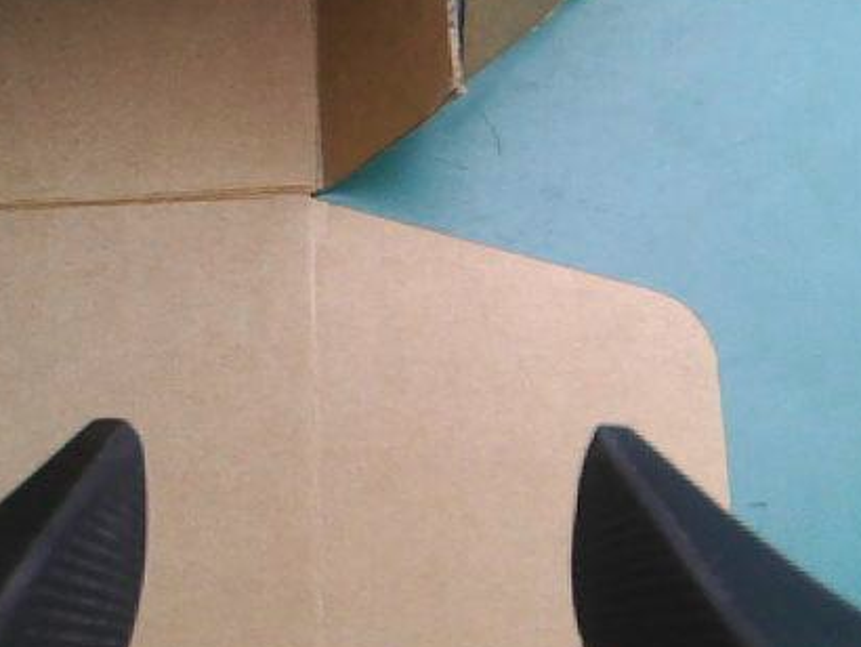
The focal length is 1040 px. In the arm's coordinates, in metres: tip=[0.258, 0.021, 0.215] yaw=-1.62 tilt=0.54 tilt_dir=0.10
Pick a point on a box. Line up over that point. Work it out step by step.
Box: at (40, 43)
Spot straight below the gripper: (398, 449)
Error right in the image: about -0.096 m
Error up in the image: about 0.103 m
Image right, in the arm's axes = (cos(yaw), sin(yaw)) = (cos(-1.62), sin(-1.62)) = (-0.049, -0.999)
Image up, in the arm's axes = (-sin(yaw), cos(yaw)) = (0.999, -0.049)
Move = error right * image right + error up * image up = -0.096 * (-0.049, -0.999) + 0.103 * (0.999, -0.049) = (0.108, 0.091) m
New position = tip + move = (0.258, 0.021) + (0.108, 0.091) = (0.366, 0.112) m
Length of the move = sqrt(0.108^2 + 0.091^2) = 0.141 m
Lined up already (within 0.02 m)? 0.141 >= 0.02, so no
